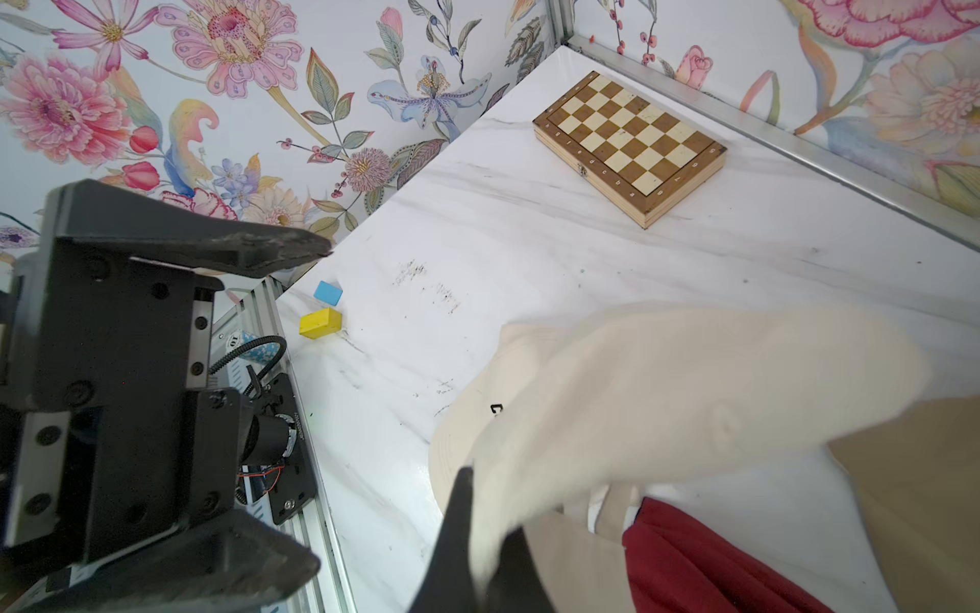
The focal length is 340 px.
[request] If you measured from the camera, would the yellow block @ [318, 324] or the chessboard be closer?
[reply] chessboard
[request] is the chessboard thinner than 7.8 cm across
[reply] no
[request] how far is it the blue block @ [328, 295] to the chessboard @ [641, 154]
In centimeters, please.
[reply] 51.8
